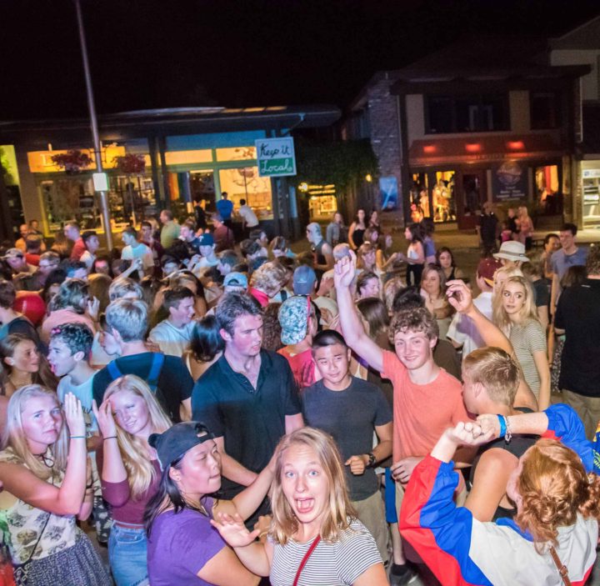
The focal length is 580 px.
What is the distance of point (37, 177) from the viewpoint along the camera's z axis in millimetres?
19281

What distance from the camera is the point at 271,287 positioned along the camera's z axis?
5.80 m

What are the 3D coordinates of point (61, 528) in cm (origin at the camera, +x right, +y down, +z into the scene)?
(-122, 120, 295)

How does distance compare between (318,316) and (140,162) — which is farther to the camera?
(140,162)

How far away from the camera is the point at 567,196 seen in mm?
25219

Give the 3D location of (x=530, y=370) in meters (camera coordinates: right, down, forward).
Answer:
(1.83, 0.62, 4.58)

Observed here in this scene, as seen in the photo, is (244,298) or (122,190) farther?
(122,190)

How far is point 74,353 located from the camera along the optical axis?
13.5 feet

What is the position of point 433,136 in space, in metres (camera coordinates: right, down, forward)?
(5.76, -6.75, 24.81)

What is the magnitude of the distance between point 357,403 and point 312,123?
17.7 meters

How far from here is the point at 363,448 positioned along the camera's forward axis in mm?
3684

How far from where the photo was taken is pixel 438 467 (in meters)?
2.07

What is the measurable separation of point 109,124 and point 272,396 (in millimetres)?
15795

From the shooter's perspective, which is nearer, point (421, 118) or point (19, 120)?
point (19, 120)

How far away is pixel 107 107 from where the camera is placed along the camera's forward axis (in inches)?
738

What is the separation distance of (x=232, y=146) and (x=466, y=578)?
19.3 m

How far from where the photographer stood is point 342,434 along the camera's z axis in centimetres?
364

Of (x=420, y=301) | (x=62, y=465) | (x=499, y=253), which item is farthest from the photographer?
(x=499, y=253)

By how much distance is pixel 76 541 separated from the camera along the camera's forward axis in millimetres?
3021

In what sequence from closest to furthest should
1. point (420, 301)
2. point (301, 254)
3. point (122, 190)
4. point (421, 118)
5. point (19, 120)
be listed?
1. point (420, 301)
2. point (301, 254)
3. point (19, 120)
4. point (122, 190)
5. point (421, 118)

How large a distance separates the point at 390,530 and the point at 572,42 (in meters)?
27.0

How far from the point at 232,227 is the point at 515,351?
15.2 m

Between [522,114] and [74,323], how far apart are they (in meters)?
25.2
